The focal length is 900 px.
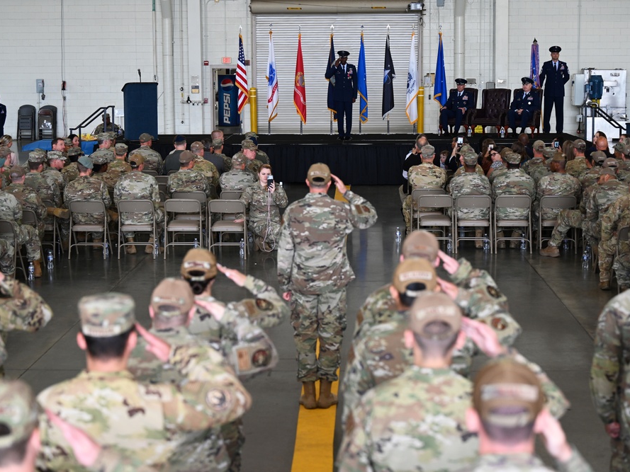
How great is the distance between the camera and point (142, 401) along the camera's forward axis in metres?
3.07

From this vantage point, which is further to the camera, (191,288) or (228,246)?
(228,246)

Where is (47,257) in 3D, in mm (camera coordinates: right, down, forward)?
(-3570, 293, 11937)

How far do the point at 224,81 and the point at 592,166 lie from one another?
1309 centimetres

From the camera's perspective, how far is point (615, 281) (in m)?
10.3

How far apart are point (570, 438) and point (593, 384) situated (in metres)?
1.57

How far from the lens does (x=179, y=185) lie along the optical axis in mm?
12176

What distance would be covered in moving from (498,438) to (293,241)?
3.75 meters

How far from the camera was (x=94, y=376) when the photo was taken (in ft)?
10.3

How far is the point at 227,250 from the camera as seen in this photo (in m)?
12.4

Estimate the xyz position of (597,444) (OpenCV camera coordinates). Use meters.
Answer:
(1.83, 1.35, 5.78)

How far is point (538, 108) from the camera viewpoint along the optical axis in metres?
18.1

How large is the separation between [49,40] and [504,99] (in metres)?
12.5

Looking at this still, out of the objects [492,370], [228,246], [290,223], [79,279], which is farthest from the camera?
[228,246]

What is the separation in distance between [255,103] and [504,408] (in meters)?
21.7

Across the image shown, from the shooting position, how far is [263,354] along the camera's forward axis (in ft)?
12.8

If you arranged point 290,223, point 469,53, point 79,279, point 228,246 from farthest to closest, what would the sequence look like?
1. point 469,53
2. point 228,246
3. point 79,279
4. point 290,223

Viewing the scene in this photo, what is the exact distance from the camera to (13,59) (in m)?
24.4

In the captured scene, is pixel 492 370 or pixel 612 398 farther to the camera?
pixel 612 398

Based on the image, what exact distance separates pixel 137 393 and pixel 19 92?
23.1 m

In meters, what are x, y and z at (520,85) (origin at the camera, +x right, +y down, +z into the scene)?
(5.33, -3.90, 23.21)

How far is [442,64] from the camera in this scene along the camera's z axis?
68.4 feet
